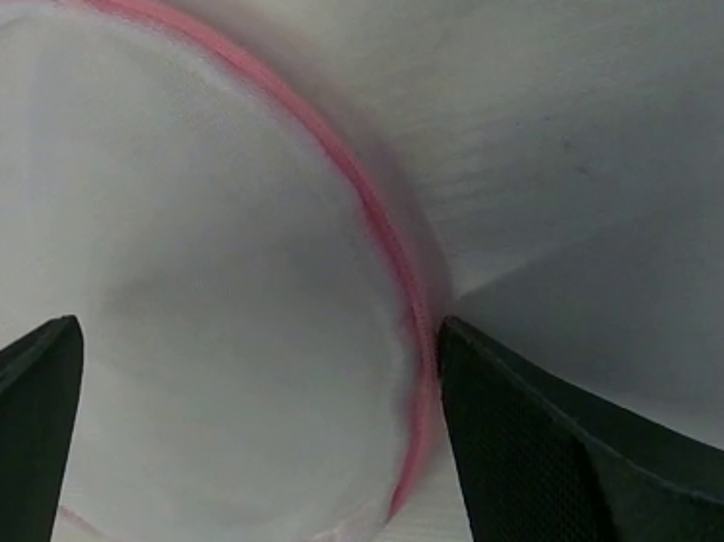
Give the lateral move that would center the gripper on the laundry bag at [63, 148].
0.043 m to the left
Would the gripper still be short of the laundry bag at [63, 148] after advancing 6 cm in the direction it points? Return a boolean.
false
